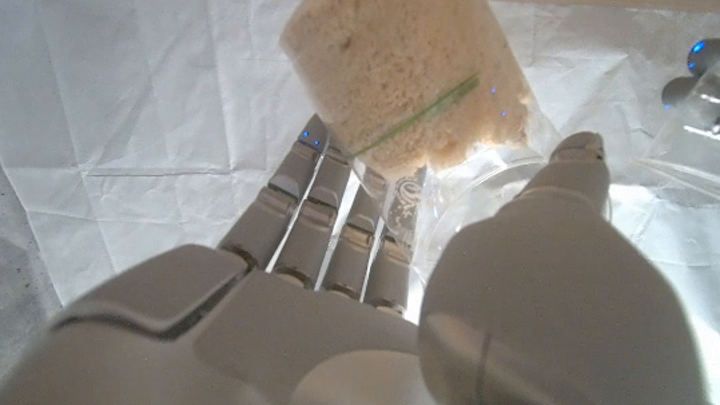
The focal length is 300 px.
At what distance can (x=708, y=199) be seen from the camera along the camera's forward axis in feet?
1.651

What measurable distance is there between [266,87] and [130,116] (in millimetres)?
229

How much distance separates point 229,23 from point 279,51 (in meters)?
0.080

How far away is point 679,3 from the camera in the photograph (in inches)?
17.39

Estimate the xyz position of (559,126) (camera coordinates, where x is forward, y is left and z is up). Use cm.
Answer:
(49.9, -32.6, 11.3)

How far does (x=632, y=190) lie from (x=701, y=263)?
0.686 ft

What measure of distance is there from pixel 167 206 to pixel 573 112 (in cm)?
71.0

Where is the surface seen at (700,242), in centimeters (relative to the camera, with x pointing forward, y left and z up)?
(52.0, -59.3, -6.6)

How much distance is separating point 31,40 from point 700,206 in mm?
1084

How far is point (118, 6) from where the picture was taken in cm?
44.8

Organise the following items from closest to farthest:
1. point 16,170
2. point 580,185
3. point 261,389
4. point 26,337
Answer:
point 261,389 → point 580,185 → point 16,170 → point 26,337

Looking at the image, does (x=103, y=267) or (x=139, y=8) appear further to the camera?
(x=103, y=267)

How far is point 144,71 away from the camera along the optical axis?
473 mm

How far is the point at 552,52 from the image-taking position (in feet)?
1.555

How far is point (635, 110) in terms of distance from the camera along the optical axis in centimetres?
48.1

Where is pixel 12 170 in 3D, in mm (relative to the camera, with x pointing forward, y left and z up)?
(504, 591, 49)

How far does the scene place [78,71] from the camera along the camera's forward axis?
18.46 inches

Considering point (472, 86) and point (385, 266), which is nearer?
point (472, 86)

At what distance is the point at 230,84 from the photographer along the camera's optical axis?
48.5 cm

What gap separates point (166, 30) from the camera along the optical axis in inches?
18.06

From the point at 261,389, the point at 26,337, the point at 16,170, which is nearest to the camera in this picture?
the point at 261,389

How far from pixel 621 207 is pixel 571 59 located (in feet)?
0.800

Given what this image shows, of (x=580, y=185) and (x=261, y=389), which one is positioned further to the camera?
(x=580, y=185)
